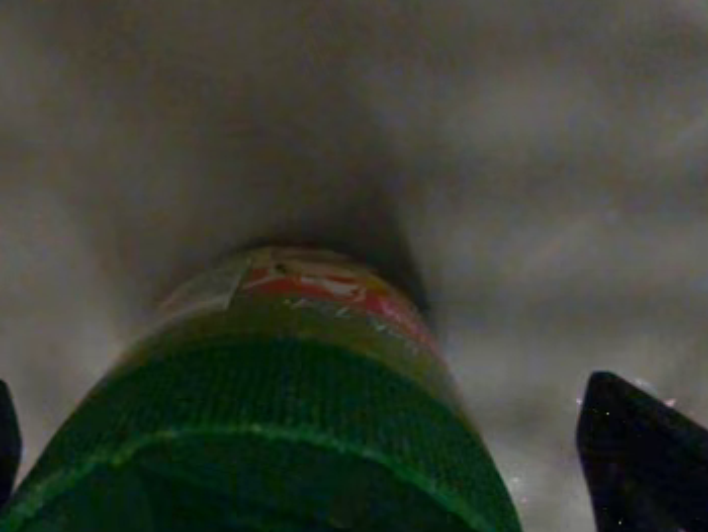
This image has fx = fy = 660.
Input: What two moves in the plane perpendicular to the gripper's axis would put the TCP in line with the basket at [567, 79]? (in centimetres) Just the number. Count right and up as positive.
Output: 5.7, 3.0
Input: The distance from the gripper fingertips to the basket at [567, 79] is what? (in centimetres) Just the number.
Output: 9.1
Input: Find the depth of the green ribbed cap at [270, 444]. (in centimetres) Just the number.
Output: 6.4
